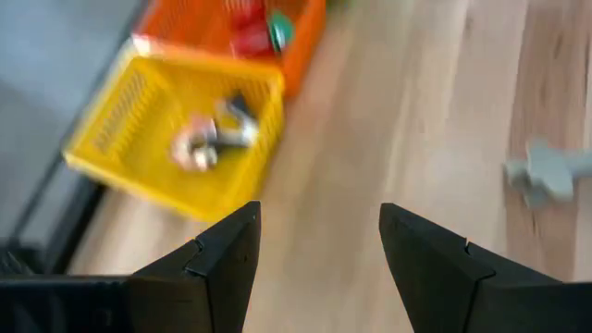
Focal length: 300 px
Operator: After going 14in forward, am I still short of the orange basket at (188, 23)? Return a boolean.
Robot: false
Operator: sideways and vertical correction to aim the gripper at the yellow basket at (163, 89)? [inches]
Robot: 5.5in left and 1.2in up, roughly.
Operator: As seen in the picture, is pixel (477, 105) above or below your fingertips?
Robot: Pixel (477, 105) appears above the fingertips in the picture.
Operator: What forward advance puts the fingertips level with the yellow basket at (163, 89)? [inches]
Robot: About 7.7in along the axis.
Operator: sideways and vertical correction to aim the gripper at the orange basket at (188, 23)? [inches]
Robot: Shift 4.7in left and 3.6in up.
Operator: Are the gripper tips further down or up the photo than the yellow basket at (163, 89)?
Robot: In the photo, the gripper tips appear further down.
